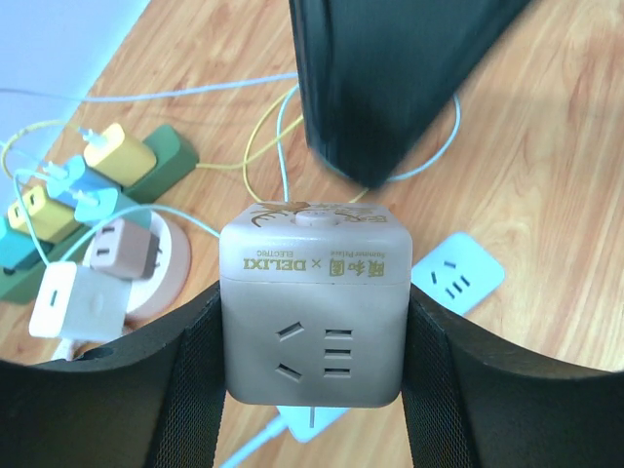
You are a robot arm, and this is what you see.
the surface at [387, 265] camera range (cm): 10.5
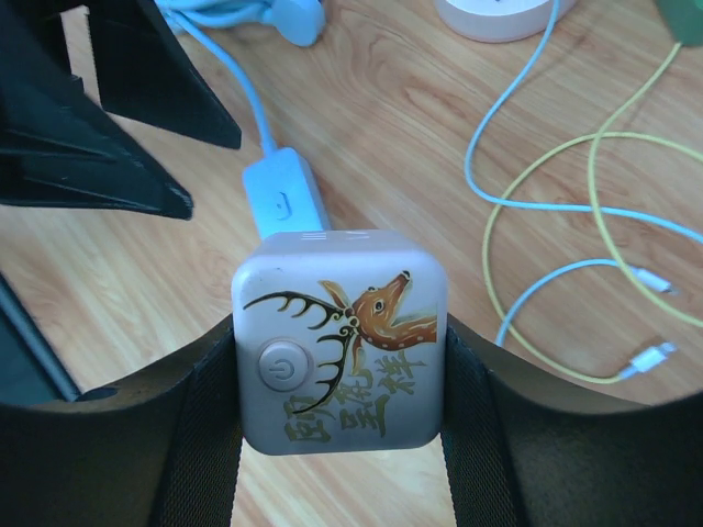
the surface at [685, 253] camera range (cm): 23.2
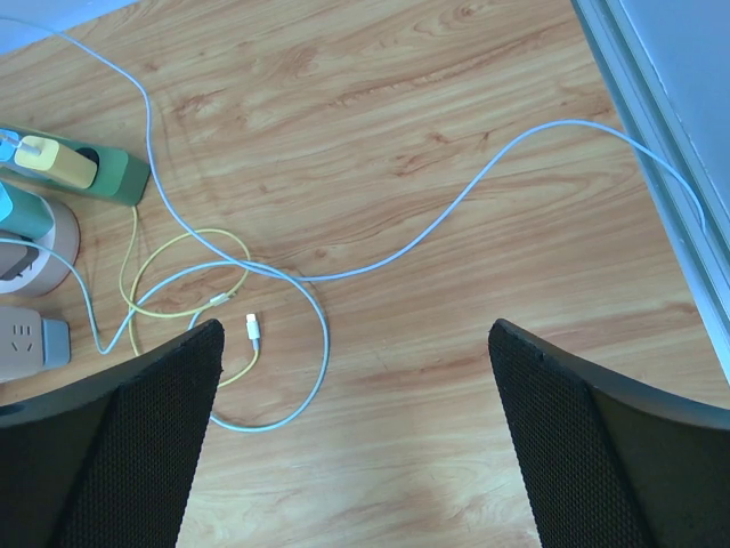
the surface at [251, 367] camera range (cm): 36.8
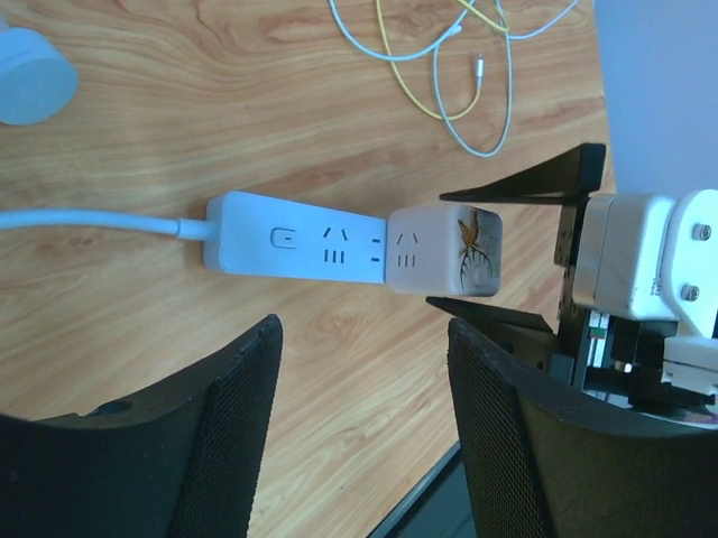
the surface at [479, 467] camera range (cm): 11.0
